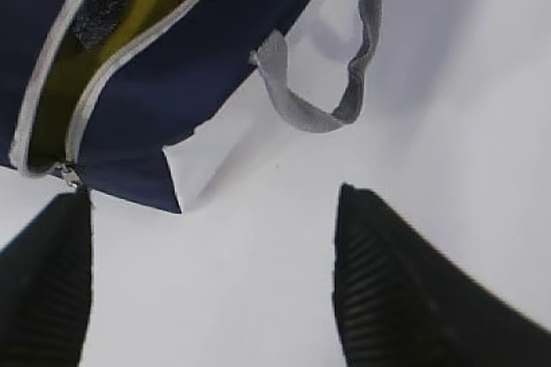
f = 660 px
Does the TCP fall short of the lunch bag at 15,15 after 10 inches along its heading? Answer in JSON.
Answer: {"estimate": false}
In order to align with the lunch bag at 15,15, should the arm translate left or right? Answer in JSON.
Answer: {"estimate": "left"}
